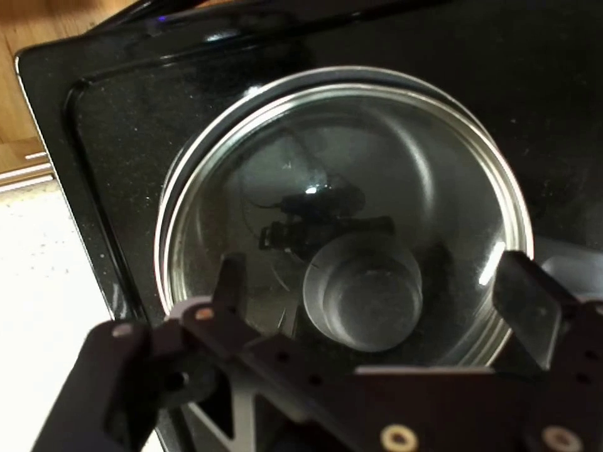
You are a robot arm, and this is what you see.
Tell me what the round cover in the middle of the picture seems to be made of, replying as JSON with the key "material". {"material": "glass with a metal rim"}
Which sits in front relative to the camera, the spot at x=370, y=301 or the lid at x=461, y=156? Answer in a sentence. The spot at x=370, y=301 is closer to the camera.
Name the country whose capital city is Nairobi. Kenya
I want to know how far the spot at x=370, y=301 is from the spot at x=272, y=178. (Unit: mm) Tell me briefly. 135mm
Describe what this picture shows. A dark robotic gripper is poised over a round pot with a see-through, metal-rimmed lid, sitting on a shiny black surface beside a pale countertop.
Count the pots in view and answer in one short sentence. There is one pot in view.
